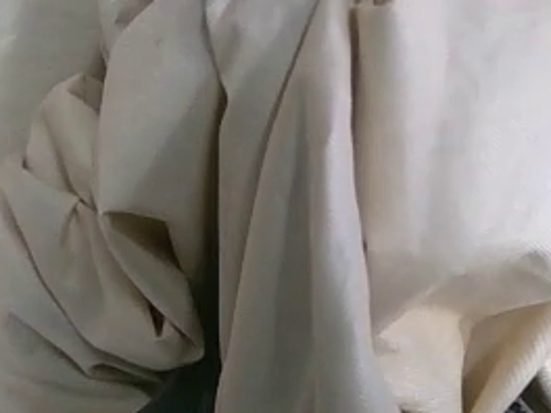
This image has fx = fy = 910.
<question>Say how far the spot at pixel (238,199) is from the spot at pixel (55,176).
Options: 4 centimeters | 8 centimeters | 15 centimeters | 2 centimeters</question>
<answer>4 centimeters</answer>
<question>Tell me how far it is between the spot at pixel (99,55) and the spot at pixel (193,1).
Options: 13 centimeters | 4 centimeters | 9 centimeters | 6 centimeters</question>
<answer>4 centimeters</answer>
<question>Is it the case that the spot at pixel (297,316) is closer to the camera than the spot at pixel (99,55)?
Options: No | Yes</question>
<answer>Yes</answer>
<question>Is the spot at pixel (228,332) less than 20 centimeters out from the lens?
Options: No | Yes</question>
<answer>Yes</answer>
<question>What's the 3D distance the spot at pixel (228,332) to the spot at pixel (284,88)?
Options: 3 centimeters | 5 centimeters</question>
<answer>3 centimeters</answer>
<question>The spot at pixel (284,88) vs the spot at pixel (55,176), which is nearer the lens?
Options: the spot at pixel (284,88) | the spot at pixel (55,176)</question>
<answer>the spot at pixel (284,88)</answer>
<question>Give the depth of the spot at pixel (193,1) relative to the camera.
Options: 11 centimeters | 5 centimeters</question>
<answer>11 centimeters</answer>
